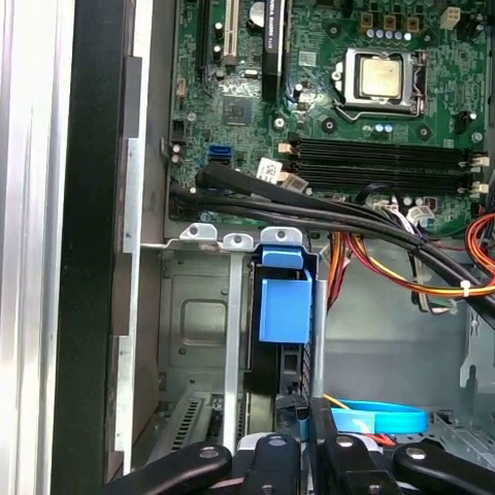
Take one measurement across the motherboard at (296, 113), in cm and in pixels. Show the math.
Actual size ≈ 24.6 cm
Endpoints: (171, 111), (483, 116)
Apparent size = sqrt((483 - 171)^2 + (116 - 111)^2) = 312 px
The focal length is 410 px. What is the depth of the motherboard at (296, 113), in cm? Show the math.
Depth = focal length * actual size / apparent size = 410 * 24.6 / 312 = 32.3 cm
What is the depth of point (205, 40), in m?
0.307
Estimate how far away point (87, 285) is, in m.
0.149
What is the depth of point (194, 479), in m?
0.095
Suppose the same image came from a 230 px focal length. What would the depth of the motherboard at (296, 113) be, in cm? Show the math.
Depth = focal length * actual size / apparent size = 230 * 24.6 / 312 = 18.1 cm
